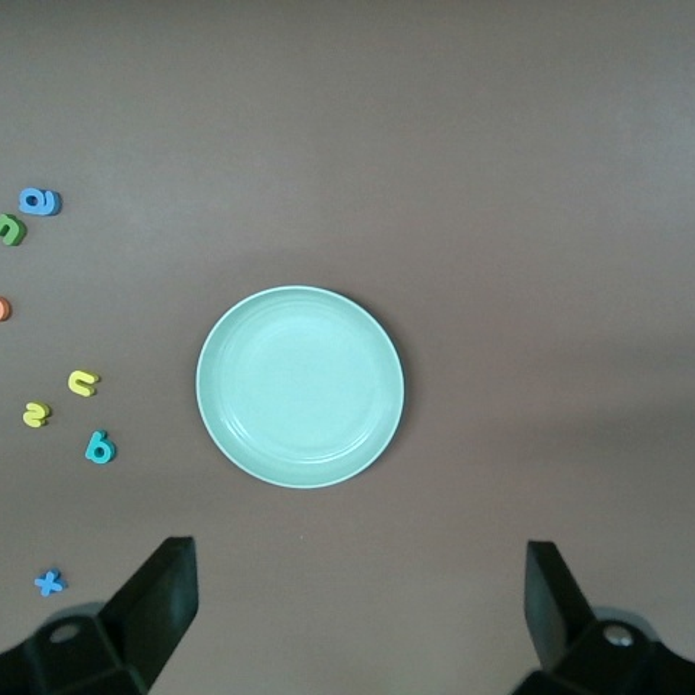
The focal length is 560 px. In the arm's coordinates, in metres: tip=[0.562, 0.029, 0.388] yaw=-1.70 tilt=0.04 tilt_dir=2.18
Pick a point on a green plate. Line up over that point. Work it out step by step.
Green plate: at (301, 387)
Spot straight below the gripper: (401, 353)
Gap right in the picture ≈ -0.097 m
Gap up in the picture ≈ -0.034 m
Picture right, in the arm's axes = (cos(yaw), sin(yaw)) = (cos(-1.70), sin(-1.70)) = (-0.129, -0.992)
Picture up, in the arm's axes = (-sin(yaw), cos(yaw)) = (0.992, -0.129)
Move = gap right * picture right + gap up * picture up = -0.097 * (-0.129, -0.992) + (-0.034) * (0.992, -0.129) = (-0.021, 0.101) m
Target = tip + move = (0.562, 0.029) + (-0.021, 0.101) = (0.541, 0.130) m
Distance to move = sqrt((-0.021)^2 + 0.101^2) = 0.103 m
Already lined up (within 0.02 m)? 0.103 >= 0.02, so no
